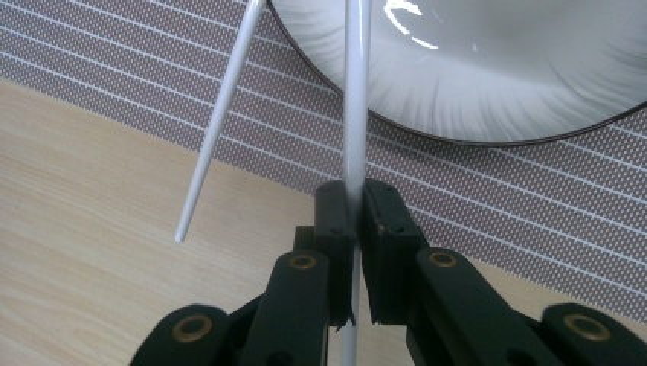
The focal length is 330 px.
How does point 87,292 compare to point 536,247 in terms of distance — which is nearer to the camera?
point 536,247

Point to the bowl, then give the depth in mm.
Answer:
[489, 69], 140 mm

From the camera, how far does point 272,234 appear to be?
17.1 centimetres

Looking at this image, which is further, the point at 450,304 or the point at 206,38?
the point at 206,38

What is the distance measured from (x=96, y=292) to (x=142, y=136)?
0.095 metres

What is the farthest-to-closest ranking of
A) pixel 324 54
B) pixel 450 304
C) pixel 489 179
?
pixel 489 179 > pixel 324 54 > pixel 450 304

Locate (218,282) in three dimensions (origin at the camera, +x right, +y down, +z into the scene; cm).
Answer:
(-5.6, 5.4, 17.7)

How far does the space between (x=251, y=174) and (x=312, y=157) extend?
0.033 m

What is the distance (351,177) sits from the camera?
94mm

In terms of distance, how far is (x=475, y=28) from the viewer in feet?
0.458

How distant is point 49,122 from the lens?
180mm

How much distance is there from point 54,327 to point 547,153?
0.922ft

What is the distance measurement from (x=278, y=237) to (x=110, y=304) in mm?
108

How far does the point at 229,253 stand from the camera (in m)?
0.175

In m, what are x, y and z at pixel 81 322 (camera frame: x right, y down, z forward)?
(-0.140, 0.081, 0.191)

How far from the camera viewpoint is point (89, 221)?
0.602ft

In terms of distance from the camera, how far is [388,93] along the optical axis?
13.4cm

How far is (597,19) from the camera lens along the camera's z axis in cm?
13.0
